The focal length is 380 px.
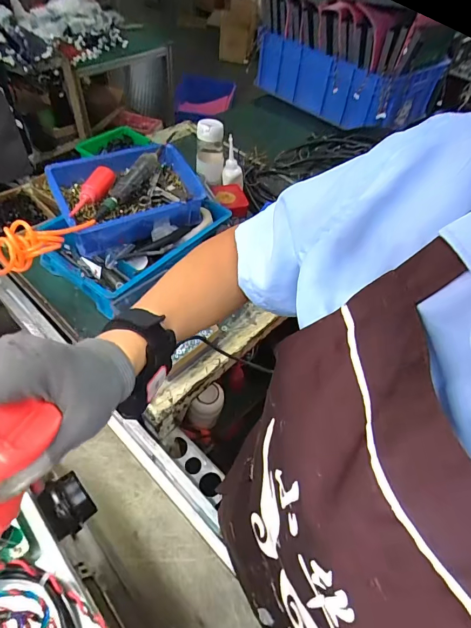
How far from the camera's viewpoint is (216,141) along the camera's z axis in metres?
0.938

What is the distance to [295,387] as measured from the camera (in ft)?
0.875

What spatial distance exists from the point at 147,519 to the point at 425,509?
0.513 meters

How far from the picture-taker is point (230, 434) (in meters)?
1.147

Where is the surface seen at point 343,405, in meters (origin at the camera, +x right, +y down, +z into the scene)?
(0.064, 0.054, 0.225)

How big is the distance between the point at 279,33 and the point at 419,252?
1314 mm

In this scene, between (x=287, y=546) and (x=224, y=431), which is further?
(x=224, y=431)

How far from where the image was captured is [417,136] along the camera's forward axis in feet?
0.766

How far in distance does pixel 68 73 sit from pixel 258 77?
945 mm

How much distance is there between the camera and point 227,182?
100.4cm

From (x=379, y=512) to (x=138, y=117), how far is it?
259.9 centimetres

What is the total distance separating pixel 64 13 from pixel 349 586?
101.17 inches

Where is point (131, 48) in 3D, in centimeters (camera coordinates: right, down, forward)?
(-48.5, -123.5, 178.1)

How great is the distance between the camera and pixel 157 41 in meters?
1.775

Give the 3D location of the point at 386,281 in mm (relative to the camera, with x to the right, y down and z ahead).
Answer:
(89, -19, 224)

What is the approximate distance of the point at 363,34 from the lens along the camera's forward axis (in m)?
1.135

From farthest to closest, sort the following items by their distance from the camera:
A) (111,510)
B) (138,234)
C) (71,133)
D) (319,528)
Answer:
(71,133)
(138,234)
(111,510)
(319,528)

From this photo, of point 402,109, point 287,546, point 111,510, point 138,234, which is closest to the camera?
point 287,546

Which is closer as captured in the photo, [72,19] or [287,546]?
[287,546]

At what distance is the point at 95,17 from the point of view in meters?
1.861

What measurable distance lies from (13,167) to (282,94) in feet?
3.065

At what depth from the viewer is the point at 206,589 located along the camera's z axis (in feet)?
1.727

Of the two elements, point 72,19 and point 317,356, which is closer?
point 317,356
